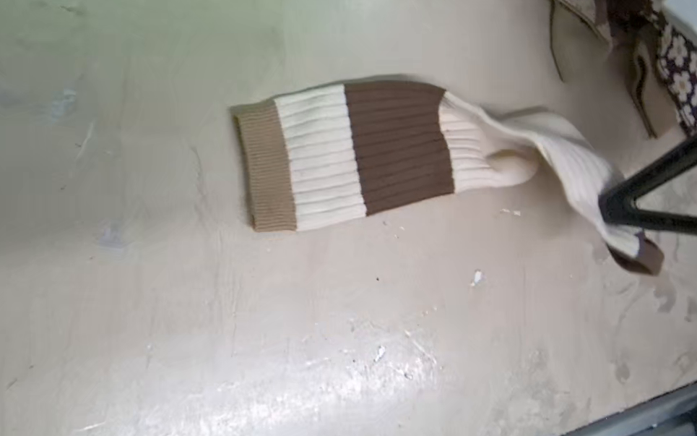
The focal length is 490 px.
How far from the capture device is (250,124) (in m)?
0.267

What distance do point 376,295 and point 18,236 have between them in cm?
19.6

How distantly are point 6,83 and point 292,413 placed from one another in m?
0.221

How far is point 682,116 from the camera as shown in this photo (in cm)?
40.1

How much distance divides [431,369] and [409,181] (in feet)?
0.355

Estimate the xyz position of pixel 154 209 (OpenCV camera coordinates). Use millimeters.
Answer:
(-104, -5, 246)

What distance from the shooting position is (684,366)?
39.3cm

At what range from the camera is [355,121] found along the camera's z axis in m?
0.294

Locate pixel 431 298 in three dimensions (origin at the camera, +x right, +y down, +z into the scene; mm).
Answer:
(48, 46, 311)

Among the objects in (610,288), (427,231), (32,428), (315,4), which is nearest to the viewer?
(32,428)

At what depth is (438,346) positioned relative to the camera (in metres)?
0.312

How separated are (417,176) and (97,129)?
0.612 feet

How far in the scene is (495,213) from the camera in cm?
33.2

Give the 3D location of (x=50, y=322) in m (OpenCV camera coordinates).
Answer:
(-0.148, 0.048, 0.225)

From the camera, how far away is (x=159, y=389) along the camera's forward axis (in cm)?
24.5

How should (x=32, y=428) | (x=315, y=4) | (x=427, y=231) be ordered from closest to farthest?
(x=32, y=428), (x=315, y=4), (x=427, y=231)

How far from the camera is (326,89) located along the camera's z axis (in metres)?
0.287

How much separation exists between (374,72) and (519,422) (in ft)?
0.751

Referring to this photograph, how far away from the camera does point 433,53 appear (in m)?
0.318

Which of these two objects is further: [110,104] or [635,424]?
[635,424]

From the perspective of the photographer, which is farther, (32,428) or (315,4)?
(315,4)

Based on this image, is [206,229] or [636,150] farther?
[636,150]

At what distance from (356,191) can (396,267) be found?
5.0 cm
